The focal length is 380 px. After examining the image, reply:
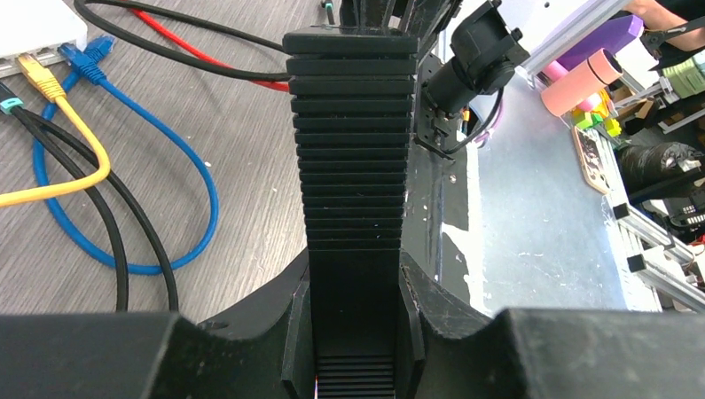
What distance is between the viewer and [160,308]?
0.267 meters

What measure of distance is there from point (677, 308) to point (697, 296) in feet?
0.133

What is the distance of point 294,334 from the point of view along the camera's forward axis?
83mm

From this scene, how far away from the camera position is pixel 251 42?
1.403 feet

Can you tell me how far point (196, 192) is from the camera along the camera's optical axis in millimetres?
318

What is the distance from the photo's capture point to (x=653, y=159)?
9.701 ft

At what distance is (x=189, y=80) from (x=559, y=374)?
39.4 centimetres

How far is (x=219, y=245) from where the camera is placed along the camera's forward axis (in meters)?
0.309

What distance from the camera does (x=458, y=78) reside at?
1.652 ft

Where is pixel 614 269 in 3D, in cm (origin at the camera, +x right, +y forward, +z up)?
(44.8, 63.8, -12.1)

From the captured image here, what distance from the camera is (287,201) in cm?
36.1

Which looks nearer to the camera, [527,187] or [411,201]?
[411,201]

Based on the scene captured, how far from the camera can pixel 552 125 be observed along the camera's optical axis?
2.526ft

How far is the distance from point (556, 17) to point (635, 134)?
451.3 cm

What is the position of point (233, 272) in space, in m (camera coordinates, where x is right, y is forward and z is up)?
(-0.094, 0.305, -0.058)

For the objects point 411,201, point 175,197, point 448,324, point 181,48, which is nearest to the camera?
point 448,324

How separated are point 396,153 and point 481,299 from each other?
1.298ft

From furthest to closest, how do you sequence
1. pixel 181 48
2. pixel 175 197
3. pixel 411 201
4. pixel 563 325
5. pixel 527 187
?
pixel 527 187
pixel 411 201
pixel 181 48
pixel 175 197
pixel 563 325

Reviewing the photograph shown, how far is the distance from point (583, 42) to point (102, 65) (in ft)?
2.807

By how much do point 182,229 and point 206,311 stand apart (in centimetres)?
6.7

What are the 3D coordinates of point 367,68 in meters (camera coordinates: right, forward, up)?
(0.003, 0.080, 0.027)

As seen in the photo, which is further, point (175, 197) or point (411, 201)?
point (411, 201)

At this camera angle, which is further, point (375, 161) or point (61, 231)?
point (61, 231)
